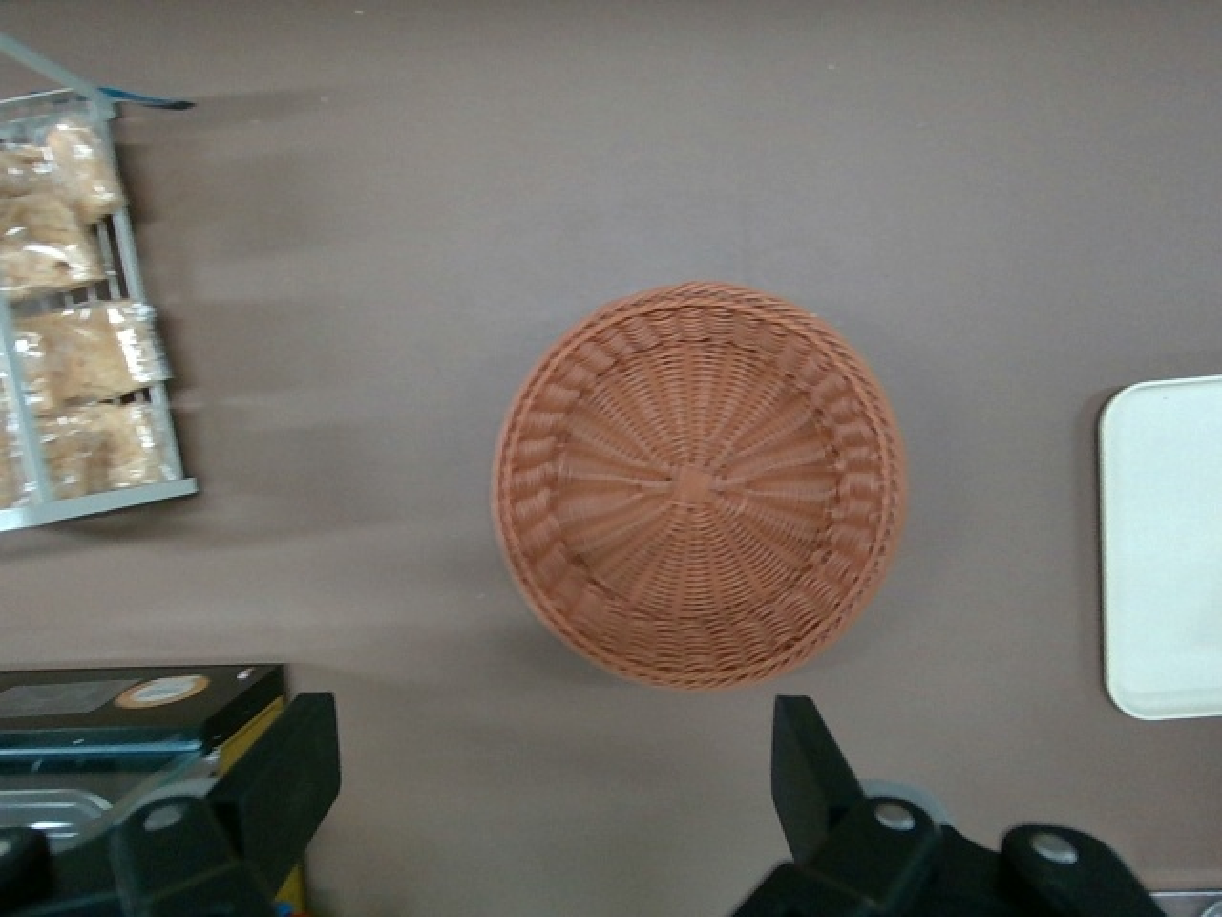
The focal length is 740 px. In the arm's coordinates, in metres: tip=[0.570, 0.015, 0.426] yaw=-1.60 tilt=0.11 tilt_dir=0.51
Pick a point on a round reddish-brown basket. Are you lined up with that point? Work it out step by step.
Round reddish-brown basket: pixel (697, 478)
Where the gripper would land: (627, 497)
Gap right in the picture ~ 0.054 m
Gap up in the picture ~ 0.015 m
Picture right, in the arm's axes = (cos(yaw), sin(yaw)) = (cos(-1.60), sin(-1.60)) = (-0.029, -1.000)
Picture up, in the arm's axes = (-sin(yaw), cos(yaw)) = (1.000, -0.029)
Move = gap right * picture right + gap up * picture up = 0.054 * (-0.029, -1.000) + 0.015 * (1.000, -0.029) = (0.013, -0.054) m
Target = tip + move = (0.570, 0.015) + (0.013, -0.054) = (0.583, -0.039) m
Length of the move = sqrt(0.013**2 + (-0.054)**2) = 0.056 m
Lined up (within 0.02 m)? 0.056 >= 0.02, so no
